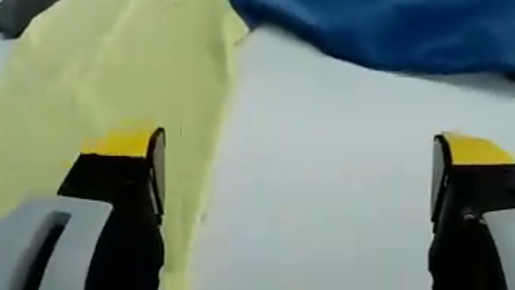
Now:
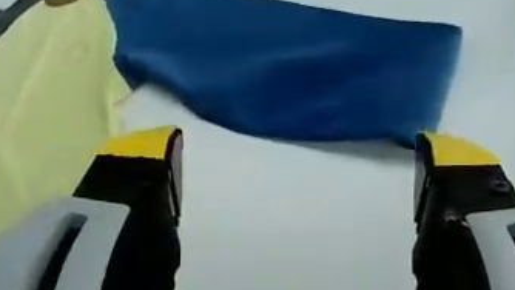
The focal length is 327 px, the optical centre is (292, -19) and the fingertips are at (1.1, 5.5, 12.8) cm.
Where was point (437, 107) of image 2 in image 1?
out of view
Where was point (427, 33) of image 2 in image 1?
out of view
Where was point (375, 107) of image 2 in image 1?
[488, 48]
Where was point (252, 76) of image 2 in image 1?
[376, 18]
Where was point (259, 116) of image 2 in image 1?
[384, 53]
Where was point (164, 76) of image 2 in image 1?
[288, 16]
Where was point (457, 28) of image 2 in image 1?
out of view
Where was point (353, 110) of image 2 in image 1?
[469, 50]
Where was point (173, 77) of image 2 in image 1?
[299, 17]
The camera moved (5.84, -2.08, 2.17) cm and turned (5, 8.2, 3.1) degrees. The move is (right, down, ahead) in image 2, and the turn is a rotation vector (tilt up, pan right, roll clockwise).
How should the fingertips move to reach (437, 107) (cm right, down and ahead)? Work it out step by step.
Match in image 1: out of view, so can't triangulate
Depth ≈ 16.8 cm
Right of the camera ≈ 8.5 cm
Down from the camera ≈ 7.4 cm
From the fingertips = (right, down, depth) - fingertips = (8.5, 7.4, 16.8) - (1.1, 5.5, 12.8) = (7.4, 1.9, 4.0) cm
Between the fingers? no
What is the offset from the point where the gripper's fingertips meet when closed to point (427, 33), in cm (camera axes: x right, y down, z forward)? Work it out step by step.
Match in image 1: out of view, so can't triangulate
Depth ≈ 21.5 cm
Right of the camera ≈ 9.5 cm
Down from the camera ≈ 3.7 cm
From the fingertips = (right, down, depth) - fingertips = (9.5, 3.7, 21.5) - (1.1, 5.5, 12.8) = (8.4, -1.8, 8.7) cm
Between the fingers? no
